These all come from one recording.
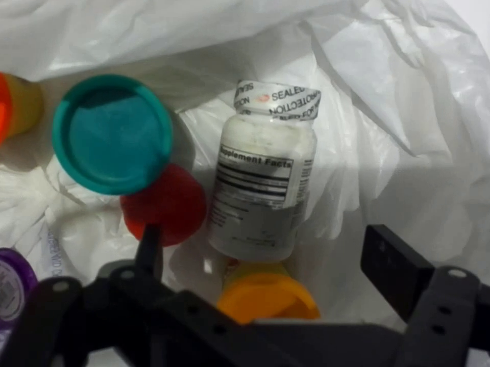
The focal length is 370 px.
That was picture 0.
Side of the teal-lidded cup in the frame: left.
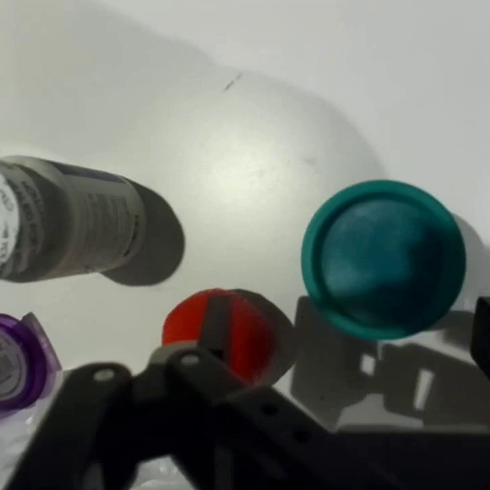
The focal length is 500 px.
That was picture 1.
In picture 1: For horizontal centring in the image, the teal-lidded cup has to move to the left.
